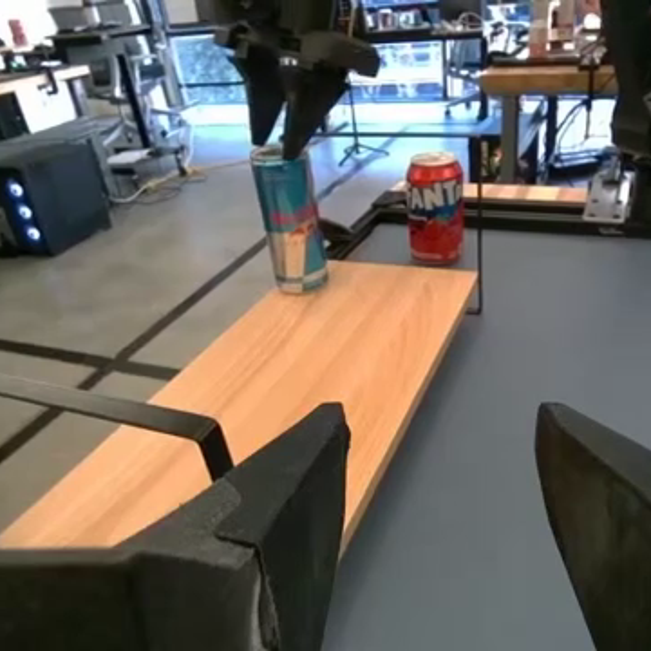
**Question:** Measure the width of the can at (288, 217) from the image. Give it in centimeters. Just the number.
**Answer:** 5.3

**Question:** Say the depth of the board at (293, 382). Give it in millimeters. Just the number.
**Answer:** 461

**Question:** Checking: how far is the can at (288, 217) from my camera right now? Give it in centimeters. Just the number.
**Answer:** 54.2

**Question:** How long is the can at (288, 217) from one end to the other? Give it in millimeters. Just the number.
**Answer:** 145

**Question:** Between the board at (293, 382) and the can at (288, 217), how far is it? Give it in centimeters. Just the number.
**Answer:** 16.7

